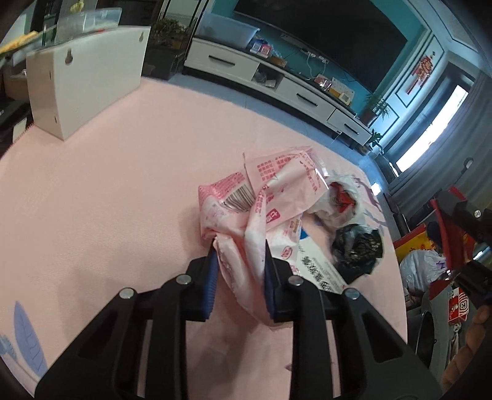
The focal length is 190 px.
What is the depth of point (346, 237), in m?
0.20
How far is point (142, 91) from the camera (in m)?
0.26
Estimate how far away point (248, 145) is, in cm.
27.3
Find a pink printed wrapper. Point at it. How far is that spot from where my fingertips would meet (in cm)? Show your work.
Where the fingertips would meet: at (238, 247), depth ≈ 13.1 cm
Pink printed wrapper: at (262, 202), depth ≈ 11.1 cm
Ahead = object depth - fingertip depth = 11.1 - 13.1 = -2.0 cm
Right of the fingertips ≈ 1.4 cm
Down from the fingertips ≈ -3.3 cm
Straight-line distance = √(ahead² + right² + down²) = √((-2.0)² + 1.4² + (-3.3)²) = 4.1 cm
